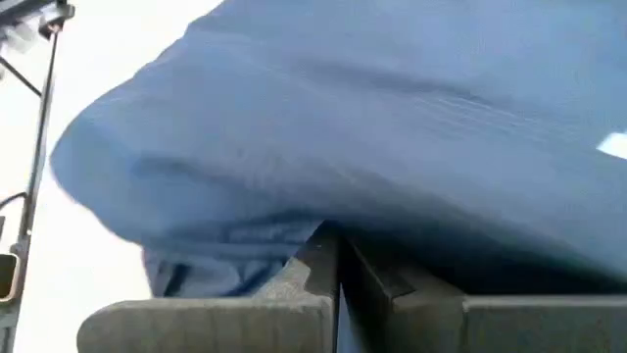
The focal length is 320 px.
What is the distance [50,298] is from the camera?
11.13 inches

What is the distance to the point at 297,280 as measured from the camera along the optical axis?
0.207ft

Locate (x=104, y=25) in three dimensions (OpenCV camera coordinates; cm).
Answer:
(-27.7, -20.3, 42.1)

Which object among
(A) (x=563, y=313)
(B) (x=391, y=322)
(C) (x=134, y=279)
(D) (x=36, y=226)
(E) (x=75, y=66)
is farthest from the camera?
(E) (x=75, y=66)

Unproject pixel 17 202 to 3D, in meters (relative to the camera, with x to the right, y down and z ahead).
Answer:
(-0.306, 0.026, 0.328)

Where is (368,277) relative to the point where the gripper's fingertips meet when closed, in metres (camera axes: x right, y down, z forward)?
(0.002, 0.004, -0.039)

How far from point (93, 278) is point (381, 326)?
305 mm

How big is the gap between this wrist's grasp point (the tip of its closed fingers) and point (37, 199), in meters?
0.373

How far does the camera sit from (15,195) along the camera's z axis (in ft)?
1.096

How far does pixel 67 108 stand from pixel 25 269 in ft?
0.619

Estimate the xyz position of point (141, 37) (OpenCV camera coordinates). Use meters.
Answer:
(-0.209, -0.171, 0.389)

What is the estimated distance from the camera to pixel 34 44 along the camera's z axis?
44.7cm

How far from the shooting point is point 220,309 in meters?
0.034

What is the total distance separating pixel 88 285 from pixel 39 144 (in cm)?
19.5

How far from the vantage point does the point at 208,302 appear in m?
0.035

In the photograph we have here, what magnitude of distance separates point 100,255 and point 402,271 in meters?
0.308

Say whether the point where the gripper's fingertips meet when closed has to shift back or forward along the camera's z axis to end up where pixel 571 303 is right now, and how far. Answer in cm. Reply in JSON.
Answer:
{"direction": "back", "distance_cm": 7.5}

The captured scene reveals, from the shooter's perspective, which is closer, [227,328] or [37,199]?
[227,328]

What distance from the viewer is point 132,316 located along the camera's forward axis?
34 millimetres

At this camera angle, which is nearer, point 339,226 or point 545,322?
point 545,322

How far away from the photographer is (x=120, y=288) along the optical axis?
268 millimetres

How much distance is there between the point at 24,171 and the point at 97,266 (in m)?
0.167

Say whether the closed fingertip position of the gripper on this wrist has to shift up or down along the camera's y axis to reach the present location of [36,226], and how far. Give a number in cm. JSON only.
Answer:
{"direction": "down", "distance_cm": 3.1}

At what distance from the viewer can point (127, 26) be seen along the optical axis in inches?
15.93

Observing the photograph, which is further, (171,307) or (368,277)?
(368,277)

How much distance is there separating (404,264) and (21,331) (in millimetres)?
364

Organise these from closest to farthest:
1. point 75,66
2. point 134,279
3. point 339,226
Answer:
point 339,226 → point 134,279 → point 75,66
